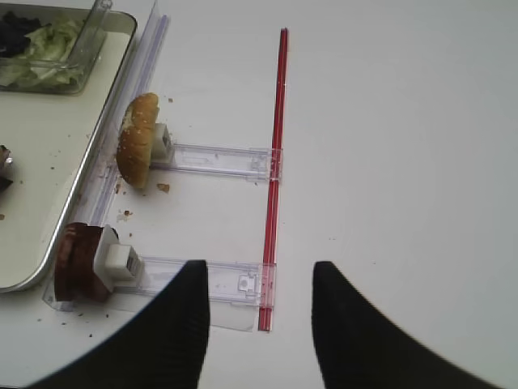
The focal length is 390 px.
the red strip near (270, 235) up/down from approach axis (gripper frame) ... 0.111 m down
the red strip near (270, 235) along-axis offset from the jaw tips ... 0.232 m
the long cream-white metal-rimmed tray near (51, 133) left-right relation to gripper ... left
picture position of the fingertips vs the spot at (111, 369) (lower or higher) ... higher
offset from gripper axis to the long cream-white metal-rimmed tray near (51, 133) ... 0.222 m left and 0.034 m down
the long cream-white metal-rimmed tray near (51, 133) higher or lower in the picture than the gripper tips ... higher
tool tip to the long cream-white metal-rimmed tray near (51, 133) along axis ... 0.317 m
